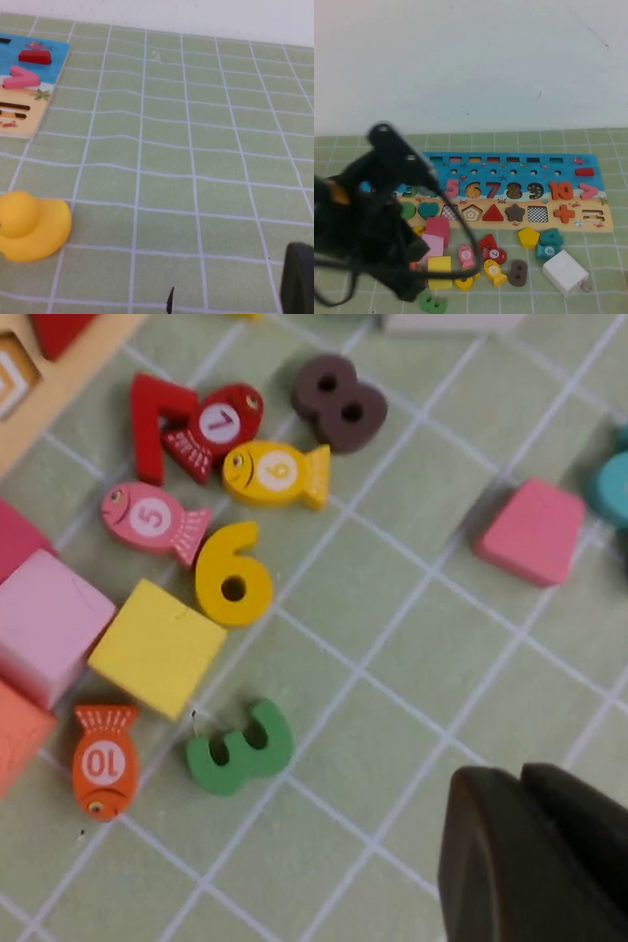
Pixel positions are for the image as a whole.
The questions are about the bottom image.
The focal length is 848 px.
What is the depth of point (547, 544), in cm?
31.8
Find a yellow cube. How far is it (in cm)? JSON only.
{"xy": [158, 650], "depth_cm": 28.6}
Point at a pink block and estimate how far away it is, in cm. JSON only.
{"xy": [533, 528], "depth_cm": 32.0}
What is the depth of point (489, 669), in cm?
31.7
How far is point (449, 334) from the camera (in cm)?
34.6
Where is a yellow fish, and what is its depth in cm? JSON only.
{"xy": [276, 473], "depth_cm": 31.9}
